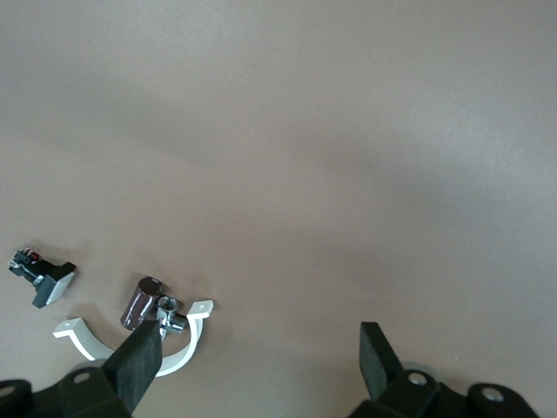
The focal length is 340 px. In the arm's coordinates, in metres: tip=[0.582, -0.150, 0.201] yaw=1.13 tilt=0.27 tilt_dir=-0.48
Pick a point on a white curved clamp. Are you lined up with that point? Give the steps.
White curved clamp: pixel (74, 328)
Going straight down, the gripper lands at: (273, 202)
Gap right in the image ≈ -0.246 m
Gap up in the image ≈ -0.155 m
Image right, in the arm's axes = (cos(yaw), sin(yaw)) = (cos(1.13), sin(1.13)) = (0.427, 0.904)
Image up, in the arm's axes = (-sin(yaw), cos(yaw)) = (-0.904, 0.427)
Move = gap right · image right + gap up · image up = -0.246 · (0.427, 0.904) + (-0.155) · (-0.904, 0.427) = (0.035, -0.289) m
New position = tip + move = (0.582, -0.150) + (0.035, -0.289) = (0.617, -0.439) m
Length of the move = √(0.035² + (-0.289)²) = 0.291 m
Lined up (within 0.02 m)? 0.291 ≥ 0.02, so no
